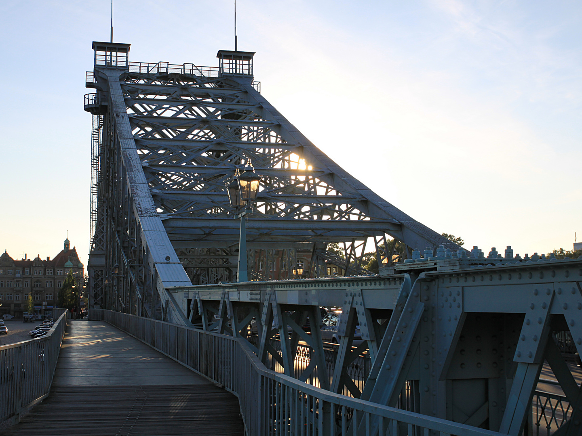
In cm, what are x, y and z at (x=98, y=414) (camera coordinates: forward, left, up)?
(829, 253, -258)

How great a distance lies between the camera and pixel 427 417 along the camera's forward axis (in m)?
3.39

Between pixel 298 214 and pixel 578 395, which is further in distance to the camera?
pixel 298 214

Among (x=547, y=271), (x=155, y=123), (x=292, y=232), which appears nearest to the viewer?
(x=547, y=271)

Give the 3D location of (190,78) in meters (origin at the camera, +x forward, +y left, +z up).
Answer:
(39.26, 6.22, 8.71)

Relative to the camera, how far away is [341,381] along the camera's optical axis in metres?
6.52

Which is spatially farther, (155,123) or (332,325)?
(332,325)

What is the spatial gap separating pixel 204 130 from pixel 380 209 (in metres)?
18.0

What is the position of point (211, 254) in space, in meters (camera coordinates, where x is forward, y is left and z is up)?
(35.84, 4.49, -2.10)

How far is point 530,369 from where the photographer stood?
3837 millimetres

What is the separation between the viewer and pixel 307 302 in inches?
278

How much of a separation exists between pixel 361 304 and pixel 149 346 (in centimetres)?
1244

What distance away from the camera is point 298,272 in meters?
36.5

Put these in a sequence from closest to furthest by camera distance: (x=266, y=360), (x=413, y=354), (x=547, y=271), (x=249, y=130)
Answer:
(x=547, y=271) → (x=413, y=354) → (x=266, y=360) → (x=249, y=130)

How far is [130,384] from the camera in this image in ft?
33.7

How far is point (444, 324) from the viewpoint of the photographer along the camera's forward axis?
15.7ft

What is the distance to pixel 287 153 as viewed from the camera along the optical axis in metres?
29.9

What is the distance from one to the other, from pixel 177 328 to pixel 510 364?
9.47m

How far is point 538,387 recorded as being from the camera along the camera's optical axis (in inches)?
665

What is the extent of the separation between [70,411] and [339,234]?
18262 millimetres

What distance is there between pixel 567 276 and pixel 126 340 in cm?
1758

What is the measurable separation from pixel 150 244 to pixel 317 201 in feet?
21.1

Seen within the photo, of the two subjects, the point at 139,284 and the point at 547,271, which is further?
the point at 139,284
